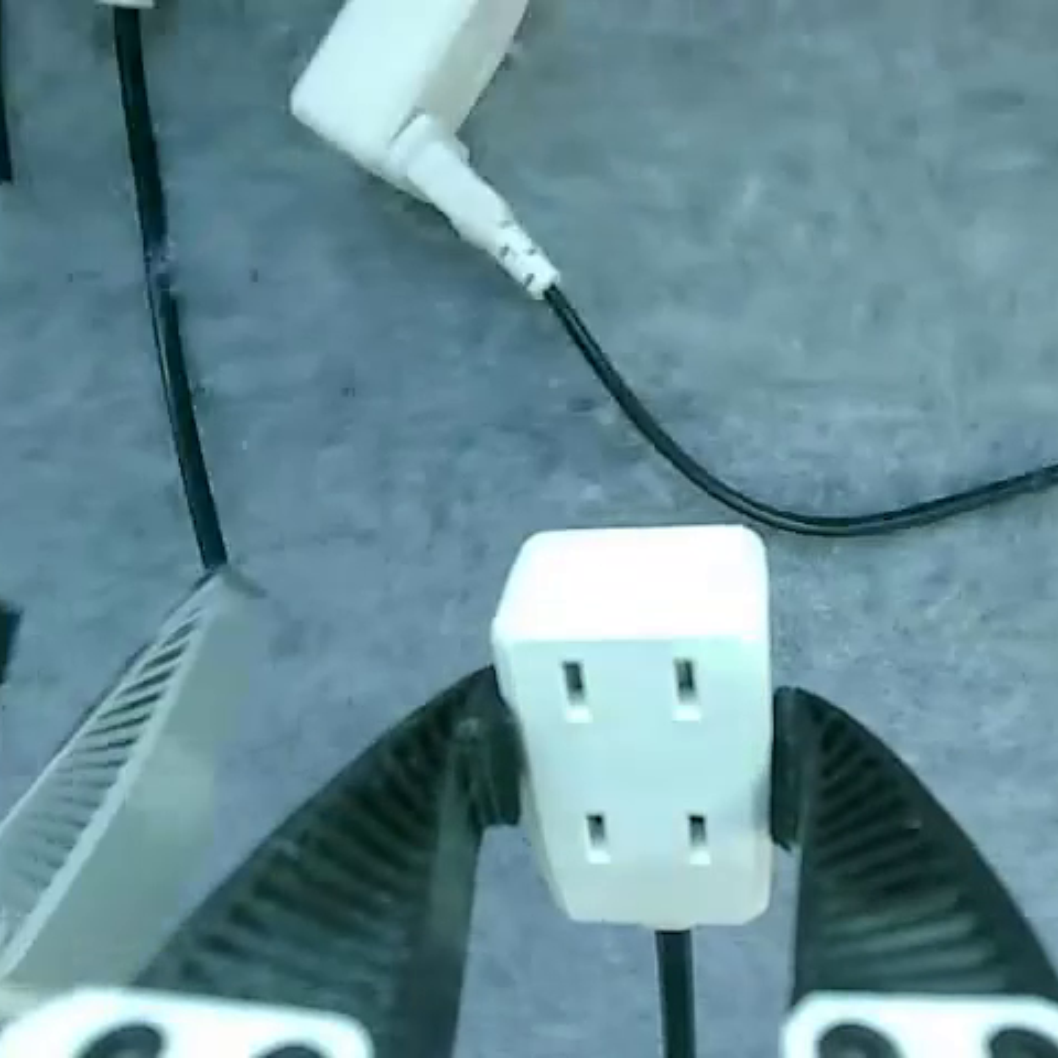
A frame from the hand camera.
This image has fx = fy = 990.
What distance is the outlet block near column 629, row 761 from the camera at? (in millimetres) 120 millimetres
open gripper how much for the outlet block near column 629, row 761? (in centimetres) 3.0 centimetres
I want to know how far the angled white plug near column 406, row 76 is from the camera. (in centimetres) 19.5 centimetres
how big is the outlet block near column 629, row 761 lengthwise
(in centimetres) 5.3 centimetres
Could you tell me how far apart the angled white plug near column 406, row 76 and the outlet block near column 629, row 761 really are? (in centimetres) 14.6 centimetres
